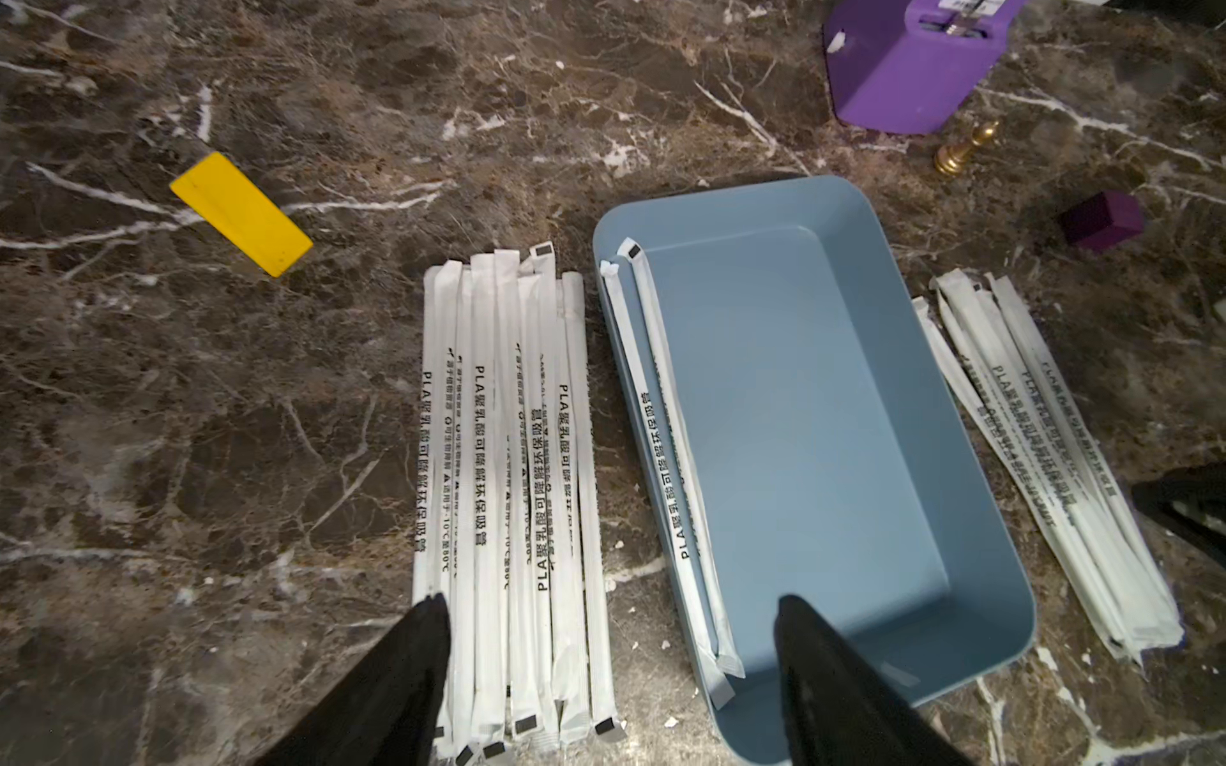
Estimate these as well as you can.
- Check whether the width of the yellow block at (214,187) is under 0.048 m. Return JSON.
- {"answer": true}
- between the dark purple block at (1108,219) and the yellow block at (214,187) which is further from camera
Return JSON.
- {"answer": "dark purple block"}
